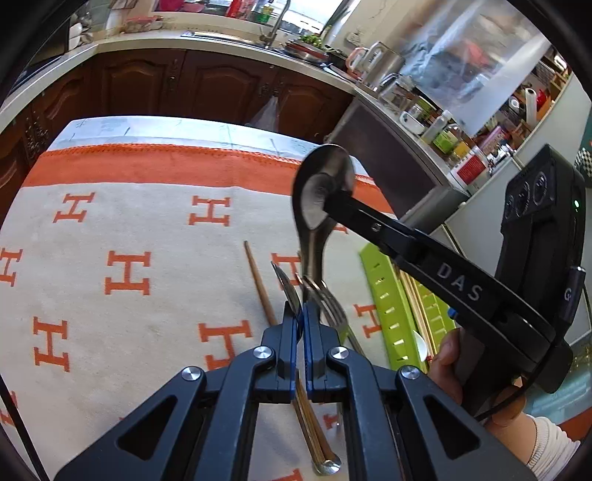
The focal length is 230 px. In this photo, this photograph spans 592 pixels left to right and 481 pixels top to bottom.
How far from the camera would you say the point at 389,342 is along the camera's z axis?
0.792 feet

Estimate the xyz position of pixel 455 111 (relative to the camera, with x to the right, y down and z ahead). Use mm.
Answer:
(664, -576, 630)

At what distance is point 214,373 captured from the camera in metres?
0.072

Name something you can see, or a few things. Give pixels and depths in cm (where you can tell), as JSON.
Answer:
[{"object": "small metal spoon", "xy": [287, 283]}, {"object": "large metal spoon", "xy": [320, 192], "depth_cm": 14.0}, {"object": "brown chopstick", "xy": [259, 281], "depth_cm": 22.3}]

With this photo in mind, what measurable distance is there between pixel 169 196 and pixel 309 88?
2.807 feet

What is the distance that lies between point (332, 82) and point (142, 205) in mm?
930

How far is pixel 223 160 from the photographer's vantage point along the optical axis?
0.982ft

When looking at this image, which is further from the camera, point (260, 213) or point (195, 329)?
point (260, 213)

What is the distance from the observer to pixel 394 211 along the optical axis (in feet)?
2.446

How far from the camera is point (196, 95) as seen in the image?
645mm

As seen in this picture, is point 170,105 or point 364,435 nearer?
point 364,435

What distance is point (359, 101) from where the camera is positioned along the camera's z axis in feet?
2.655

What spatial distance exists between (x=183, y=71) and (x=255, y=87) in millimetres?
290

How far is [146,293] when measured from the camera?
6.53 inches

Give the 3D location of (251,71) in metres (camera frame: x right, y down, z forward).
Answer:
(-0.161, -0.666, 0.641)

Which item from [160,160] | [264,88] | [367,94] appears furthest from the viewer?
[367,94]

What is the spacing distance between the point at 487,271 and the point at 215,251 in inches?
27.19

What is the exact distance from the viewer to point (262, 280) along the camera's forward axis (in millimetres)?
225
